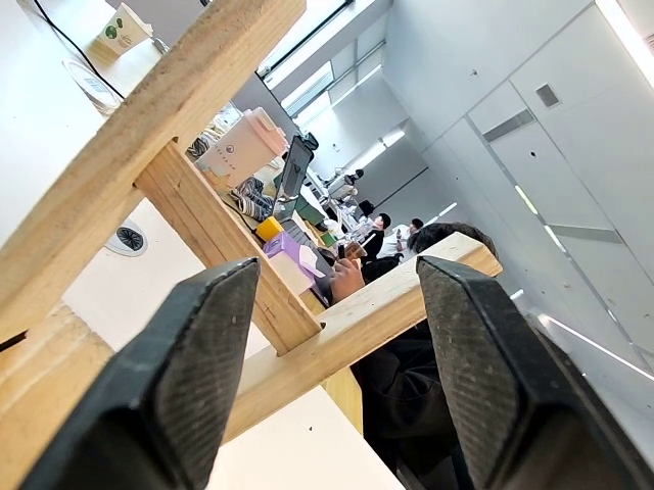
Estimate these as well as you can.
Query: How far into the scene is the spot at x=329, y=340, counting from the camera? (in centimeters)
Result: 14.4 centimeters
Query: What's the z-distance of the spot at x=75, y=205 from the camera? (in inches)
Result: 4.8 inches
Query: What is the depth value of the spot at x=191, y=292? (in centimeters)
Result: 7.0 centimeters
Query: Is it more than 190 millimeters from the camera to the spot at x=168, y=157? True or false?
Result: false
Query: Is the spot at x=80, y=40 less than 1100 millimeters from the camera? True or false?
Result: true
